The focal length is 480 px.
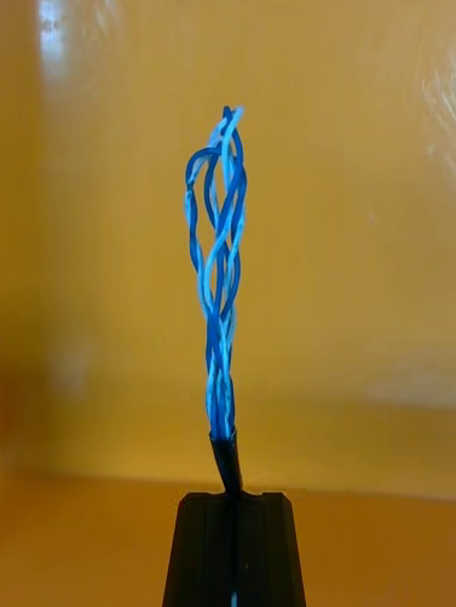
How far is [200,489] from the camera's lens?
0.212 meters

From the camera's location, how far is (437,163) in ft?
0.527

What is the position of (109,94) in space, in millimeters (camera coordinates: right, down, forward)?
(-39, -69, 153)

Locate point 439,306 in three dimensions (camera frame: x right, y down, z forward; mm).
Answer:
(81, 1, 180)

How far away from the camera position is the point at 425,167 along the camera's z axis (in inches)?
6.35

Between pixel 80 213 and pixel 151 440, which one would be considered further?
pixel 151 440

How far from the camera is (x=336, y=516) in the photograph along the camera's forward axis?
203mm

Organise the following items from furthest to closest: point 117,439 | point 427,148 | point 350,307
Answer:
point 117,439, point 350,307, point 427,148

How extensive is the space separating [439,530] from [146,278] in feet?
0.523

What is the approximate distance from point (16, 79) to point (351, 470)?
0.653 feet

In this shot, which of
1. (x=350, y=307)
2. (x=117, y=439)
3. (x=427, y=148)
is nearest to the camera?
(x=427, y=148)

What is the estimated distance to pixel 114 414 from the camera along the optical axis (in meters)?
0.200

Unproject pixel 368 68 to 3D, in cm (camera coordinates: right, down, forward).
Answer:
(4.6, -7.7, 15.0)

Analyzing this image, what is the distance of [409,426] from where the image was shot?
7.90 inches

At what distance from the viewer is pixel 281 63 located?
149 mm

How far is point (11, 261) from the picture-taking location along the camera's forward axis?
0.176 meters

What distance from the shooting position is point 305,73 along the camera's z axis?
15.0 centimetres

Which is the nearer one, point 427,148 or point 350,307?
point 427,148

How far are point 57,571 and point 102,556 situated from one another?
15mm

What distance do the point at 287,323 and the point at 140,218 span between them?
0.067 metres

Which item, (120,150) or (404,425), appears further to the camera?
(404,425)

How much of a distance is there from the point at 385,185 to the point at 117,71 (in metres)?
0.098
